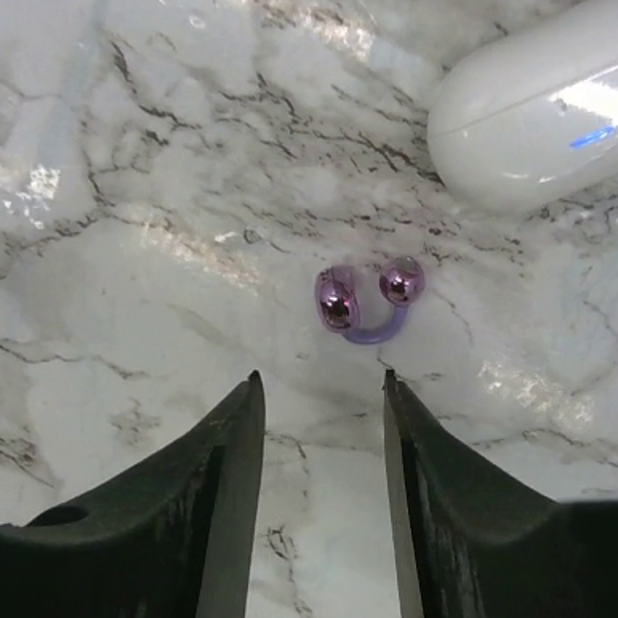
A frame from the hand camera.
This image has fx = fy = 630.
Looking down the gripper's axis, the fingertips are behind the charging case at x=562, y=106 by 42 millimeters.
The shiny purple earbud lies roughly 44 millimeters from the fingertips.
The lateral shift required before the jaws line up with the charging case is 54 millimeters to the right.
